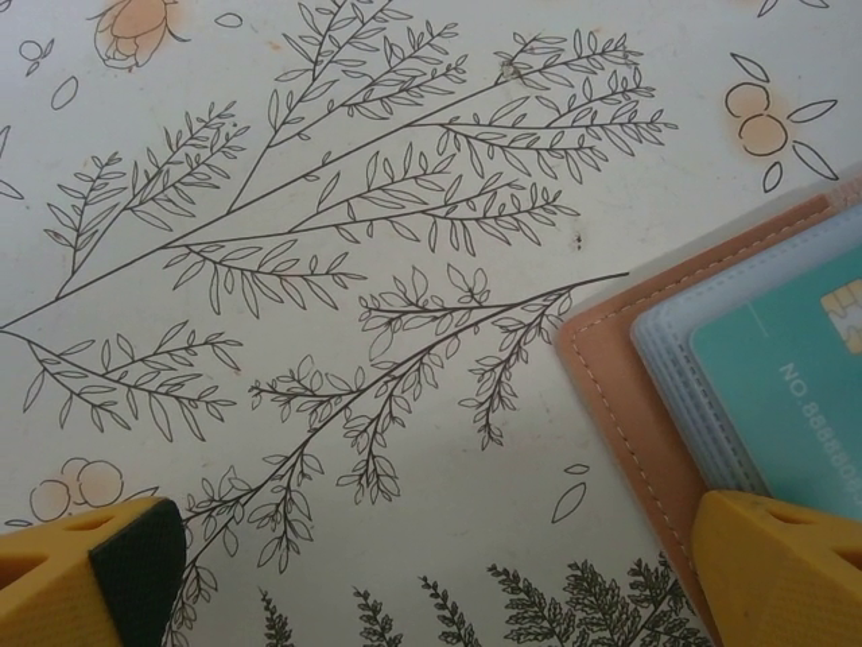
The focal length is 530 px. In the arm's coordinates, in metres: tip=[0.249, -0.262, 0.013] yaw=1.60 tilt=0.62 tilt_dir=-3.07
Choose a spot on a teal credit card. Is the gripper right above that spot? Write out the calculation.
Teal credit card: at (779, 360)
Where the gripper would land: (437, 514)
Offset right in the image ≈ 0.060 m
Offset up in the image ≈ 0.026 m
Image right, in the arm's axes = (cos(yaw), sin(yaw)) = (cos(1.60), sin(1.60)) = (-0.029, 1.000)
Image up, in the arm's axes = (-sin(yaw), cos(yaw)) = (-1.000, -0.029)
Move = offset right × image right + offset up × image up = 0.060 × (-0.029, 1.000) + 0.026 × (-1.000, -0.029) = (-0.028, 0.059) m
Target = tip + move = (0.249, -0.262) + (-0.028, 0.059) = (0.221, -0.203) m
Length of the move = √((-0.028)² + 0.059²) = 0.065 m
Lined up (within 0.02 m)? 0.065 ≥ 0.02, so no
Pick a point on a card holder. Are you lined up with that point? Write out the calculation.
Card holder: at (597, 349)
Where the gripper would land: (437, 514)
Offset right in the image ≈ 0.032 m
Offset up in the image ≈ 0.030 m
Image right, in the arm's axes = (cos(yaw), sin(yaw)) = (cos(1.60), sin(1.60)) = (-0.029, 1.000)
Image up, in the arm's axes = (-sin(yaw), cos(yaw)) = (-1.000, -0.029)
Move = offset right × image right + offset up × image up = 0.032 × (-0.029, 1.000) + 0.030 × (-1.000, -0.029) = (-0.031, 0.031) m
Target = tip + move = (0.249, -0.262) + (-0.031, 0.031) = (0.218, -0.231) m
Length of the move = √((-0.031)² + 0.031²) = 0.044 m
Lined up (within 0.02 m)? 0.044 ≥ 0.02, so no
